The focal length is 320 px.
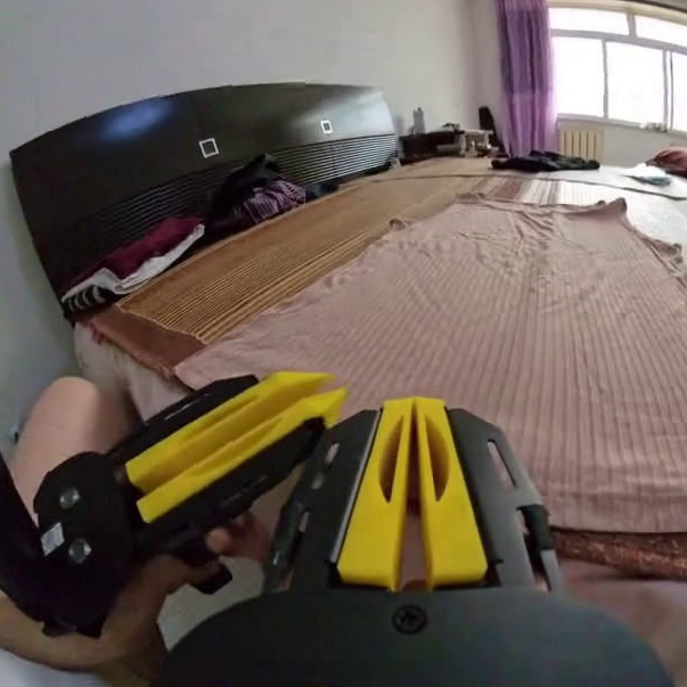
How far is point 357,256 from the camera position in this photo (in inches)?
19.54

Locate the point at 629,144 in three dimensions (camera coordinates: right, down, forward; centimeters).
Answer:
(324.5, -252.8, 237.8)

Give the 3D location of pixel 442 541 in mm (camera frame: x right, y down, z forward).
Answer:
(20, 43, 58)

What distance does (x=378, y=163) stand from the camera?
1999mm

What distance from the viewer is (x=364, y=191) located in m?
1.028

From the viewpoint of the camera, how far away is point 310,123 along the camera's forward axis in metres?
1.538

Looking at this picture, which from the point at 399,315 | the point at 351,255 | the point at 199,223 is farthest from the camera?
the point at 199,223

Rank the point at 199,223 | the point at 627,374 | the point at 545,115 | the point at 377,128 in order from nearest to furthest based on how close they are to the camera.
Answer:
1. the point at 627,374
2. the point at 199,223
3. the point at 377,128
4. the point at 545,115

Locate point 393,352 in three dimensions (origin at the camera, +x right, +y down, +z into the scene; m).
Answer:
(0.043, 0.008, 0.272)

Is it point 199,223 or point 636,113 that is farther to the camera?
point 636,113

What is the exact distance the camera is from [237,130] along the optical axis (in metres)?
1.253

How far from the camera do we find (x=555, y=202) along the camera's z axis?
60.0 cm

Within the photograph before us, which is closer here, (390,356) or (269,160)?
(390,356)

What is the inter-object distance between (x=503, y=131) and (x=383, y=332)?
14.621 feet

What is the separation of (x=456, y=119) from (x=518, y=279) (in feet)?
11.759

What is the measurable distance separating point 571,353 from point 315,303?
0.284m

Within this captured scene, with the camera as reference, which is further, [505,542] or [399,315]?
[399,315]

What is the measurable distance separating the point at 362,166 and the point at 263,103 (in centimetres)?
77.9

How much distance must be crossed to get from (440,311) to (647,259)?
35.4cm

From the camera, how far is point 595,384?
0.182 m

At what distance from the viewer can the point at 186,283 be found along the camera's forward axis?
61.7cm

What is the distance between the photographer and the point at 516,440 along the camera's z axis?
167mm

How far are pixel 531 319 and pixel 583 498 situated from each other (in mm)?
184
